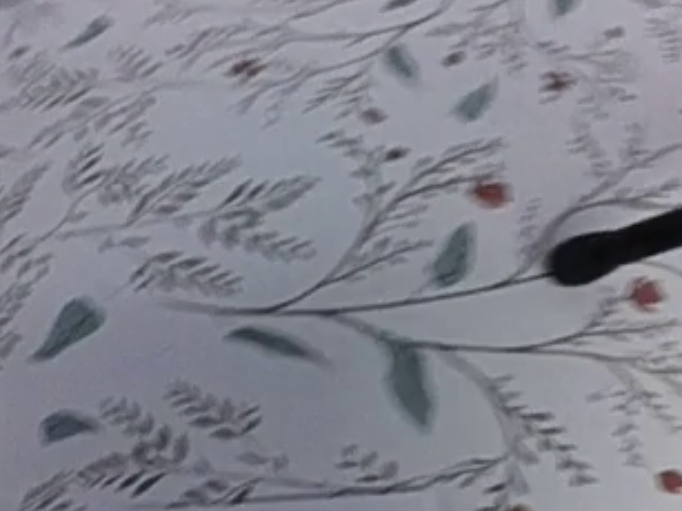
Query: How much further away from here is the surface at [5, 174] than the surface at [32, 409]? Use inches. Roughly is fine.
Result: Along the viewing axis, the surface at [5, 174] lies beyond the surface at [32, 409] by 2 inches.
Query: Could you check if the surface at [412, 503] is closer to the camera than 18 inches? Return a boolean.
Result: true
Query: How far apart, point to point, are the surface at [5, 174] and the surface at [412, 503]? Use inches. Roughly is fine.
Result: The actual distance between the surface at [5, 174] and the surface at [412, 503] is close to 9 inches.
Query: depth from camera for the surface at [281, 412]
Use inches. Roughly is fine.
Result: Judging by eye, the surface at [281, 412] is 10 inches from the camera.
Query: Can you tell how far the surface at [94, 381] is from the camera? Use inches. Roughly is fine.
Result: The surface at [94, 381] appears at a camera distance of 11 inches.
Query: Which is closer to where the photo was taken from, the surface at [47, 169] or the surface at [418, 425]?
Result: Comparing the surface at [47, 169] and the surface at [418, 425], the smaller distance from the camera belongs to the surface at [418, 425].
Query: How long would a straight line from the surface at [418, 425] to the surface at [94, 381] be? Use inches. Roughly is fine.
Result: The vector from the surface at [418, 425] to the surface at [94, 381] has a length of 5 inches.
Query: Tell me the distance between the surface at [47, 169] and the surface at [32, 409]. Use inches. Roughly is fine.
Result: The distance separating the surface at [47, 169] and the surface at [32, 409] is roughly 4 inches.
